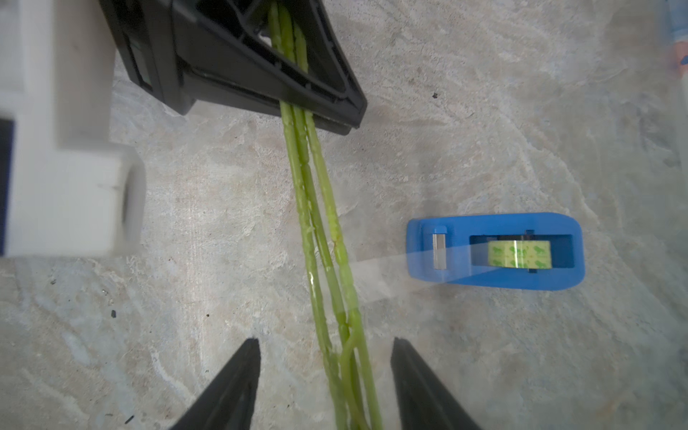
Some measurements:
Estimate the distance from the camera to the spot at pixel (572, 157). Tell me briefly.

The depth is 22.9cm.

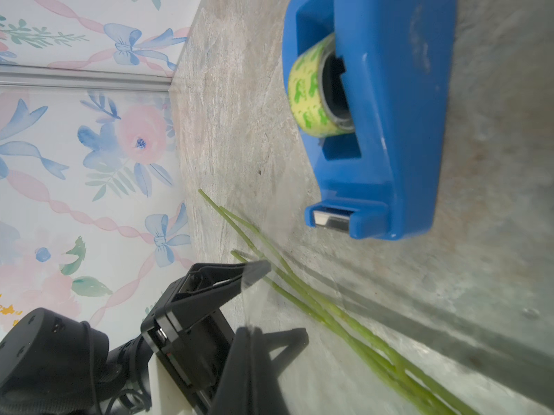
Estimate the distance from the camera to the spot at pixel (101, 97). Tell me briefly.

The depth is 52.3cm.

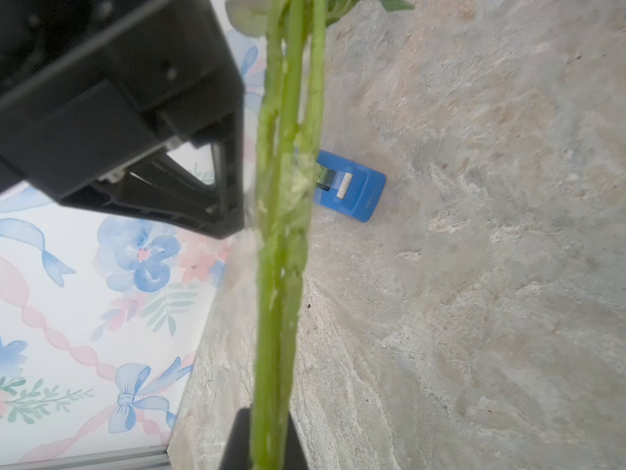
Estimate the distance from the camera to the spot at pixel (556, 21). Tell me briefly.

The depth is 27.6cm.

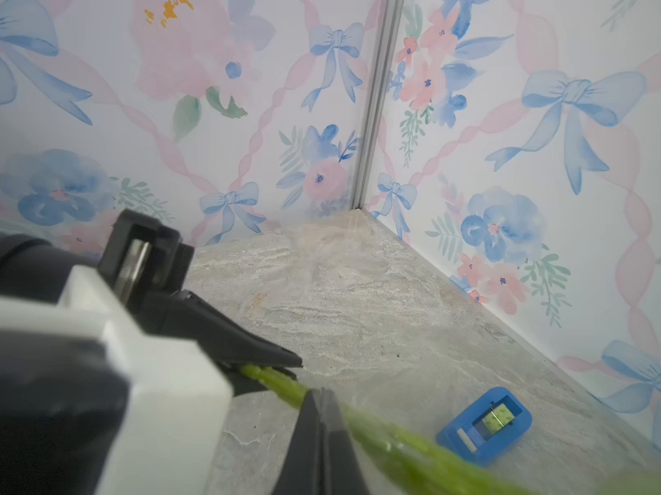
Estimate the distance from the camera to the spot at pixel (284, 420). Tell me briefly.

The depth is 37.4cm.

